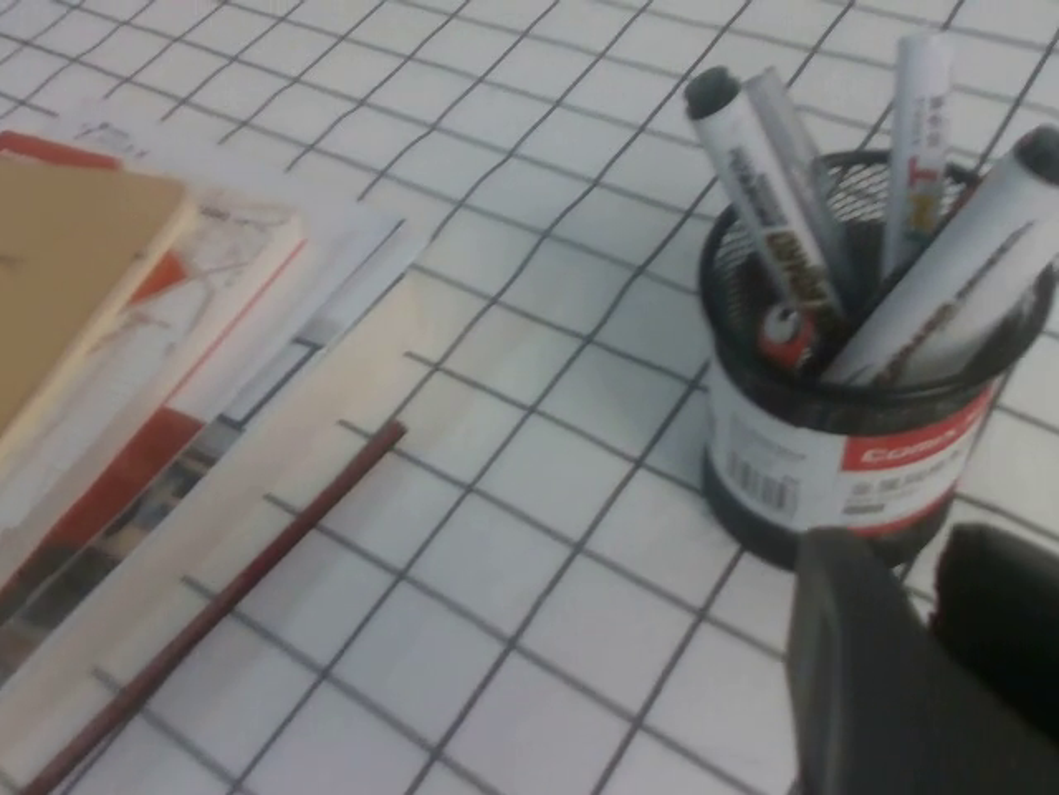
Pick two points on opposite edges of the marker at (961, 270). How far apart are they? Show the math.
Physical size ≈ 2.7 cm
Edge pixels: (932, 246), (1010, 312)
Apparent size = √((1010 − 932)² + (312 − 246)²) = 102 px
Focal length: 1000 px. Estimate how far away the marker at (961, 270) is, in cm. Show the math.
Depth = focal length × physical size ÷ apparent size = 1000 × 2.7 ÷ 102 = 26.5 cm
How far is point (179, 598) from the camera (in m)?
0.353
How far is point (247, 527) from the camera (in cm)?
36.6
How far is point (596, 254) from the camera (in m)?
0.427
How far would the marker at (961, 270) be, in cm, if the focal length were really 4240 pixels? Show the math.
Depth = focal length × physical size ÷ apparent size = 4240 × 2.7 ÷ 102 = 112.2 cm
